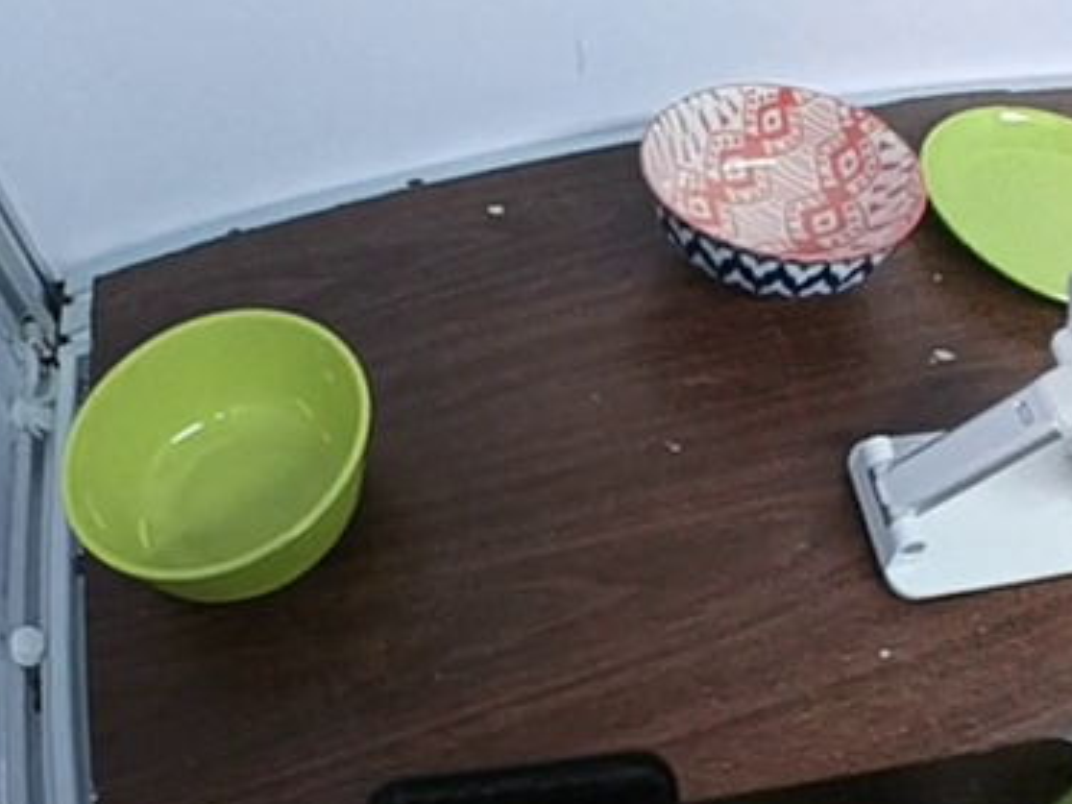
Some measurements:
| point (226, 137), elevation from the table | 0.036 meters |
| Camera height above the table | 0.299 meters |
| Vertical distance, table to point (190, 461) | 0.017 meters |
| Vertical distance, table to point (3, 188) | 0.049 meters |
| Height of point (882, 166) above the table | 0.044 meters |
